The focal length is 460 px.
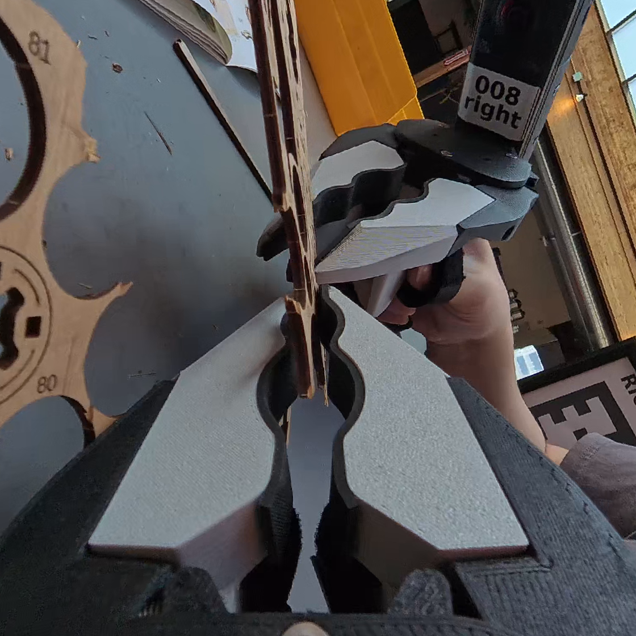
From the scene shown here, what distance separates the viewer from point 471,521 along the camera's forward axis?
67 millimetres

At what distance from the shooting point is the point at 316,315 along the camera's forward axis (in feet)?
0.411

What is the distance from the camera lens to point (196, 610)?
0.056 meters

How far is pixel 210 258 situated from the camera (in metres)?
0.190

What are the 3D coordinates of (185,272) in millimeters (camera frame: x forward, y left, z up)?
(170, 49, 16)

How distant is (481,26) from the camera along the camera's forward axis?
21.9 cm

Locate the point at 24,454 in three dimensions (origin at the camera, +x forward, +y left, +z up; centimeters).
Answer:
(9.4, 6.1, -2.8)

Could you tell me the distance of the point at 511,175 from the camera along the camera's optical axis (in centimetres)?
22.0

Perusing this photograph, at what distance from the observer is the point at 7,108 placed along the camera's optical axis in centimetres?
12.2

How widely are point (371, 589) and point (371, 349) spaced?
0.120 metres

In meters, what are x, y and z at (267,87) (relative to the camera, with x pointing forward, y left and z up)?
(0.094, 0.010, 0.046)

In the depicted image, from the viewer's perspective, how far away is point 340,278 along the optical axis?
159 millimetres

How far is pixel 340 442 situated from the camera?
8.0 cm

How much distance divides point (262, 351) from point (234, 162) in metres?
0.172
